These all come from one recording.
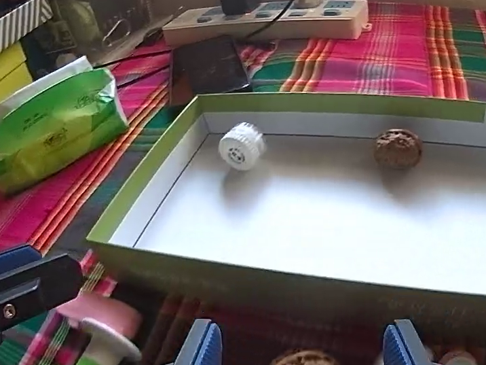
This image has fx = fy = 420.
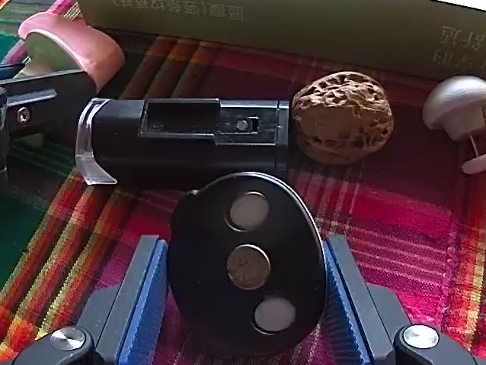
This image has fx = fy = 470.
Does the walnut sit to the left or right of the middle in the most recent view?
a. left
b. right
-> b
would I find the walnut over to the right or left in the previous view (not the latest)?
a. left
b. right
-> b
